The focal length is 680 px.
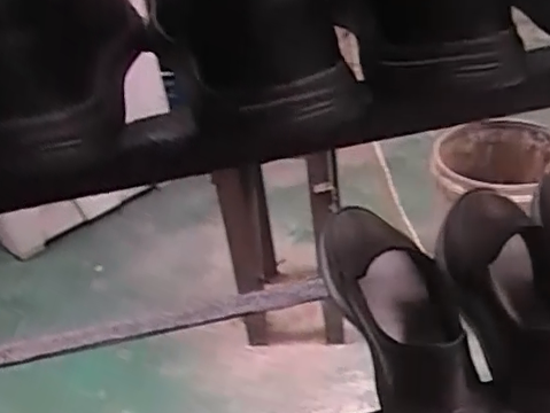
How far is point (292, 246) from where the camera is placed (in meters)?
1.845

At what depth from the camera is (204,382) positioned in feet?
5.016

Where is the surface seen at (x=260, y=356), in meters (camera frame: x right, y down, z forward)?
(-0.034, 0.339, 1.534)

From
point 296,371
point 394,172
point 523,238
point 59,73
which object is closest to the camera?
point 59,73

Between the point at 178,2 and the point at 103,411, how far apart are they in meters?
1.323

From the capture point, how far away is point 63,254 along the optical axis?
196.3 centimetres

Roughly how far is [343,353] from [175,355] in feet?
1.286

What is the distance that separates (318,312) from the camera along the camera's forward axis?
5.219ft

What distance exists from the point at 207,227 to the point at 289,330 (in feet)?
1.316

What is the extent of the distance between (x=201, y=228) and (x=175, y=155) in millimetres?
1501

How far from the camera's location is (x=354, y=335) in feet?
5.284

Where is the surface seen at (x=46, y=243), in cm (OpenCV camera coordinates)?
(-66.2, 10.8, 198.4)

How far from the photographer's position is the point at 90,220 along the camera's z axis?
79.25 inches

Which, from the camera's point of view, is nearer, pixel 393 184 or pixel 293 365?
pixel 293 365

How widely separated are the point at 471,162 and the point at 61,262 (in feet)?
3.812

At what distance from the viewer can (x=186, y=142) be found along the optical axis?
36.2 cm

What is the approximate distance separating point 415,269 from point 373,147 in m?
1.426

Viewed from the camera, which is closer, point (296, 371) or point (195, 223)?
point (296, 371)

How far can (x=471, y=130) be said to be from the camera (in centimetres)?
154.2

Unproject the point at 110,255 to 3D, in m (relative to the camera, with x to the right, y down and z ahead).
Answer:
(-0.465, 0.138, 1.933)

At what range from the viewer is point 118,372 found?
1570 millimetres

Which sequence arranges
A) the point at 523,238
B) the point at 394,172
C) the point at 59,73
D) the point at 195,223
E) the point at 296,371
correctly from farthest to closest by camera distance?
the point at 394,172 > the point at 195,223 > the point at 296,371 > the point at 523,238 > the point at 59,73
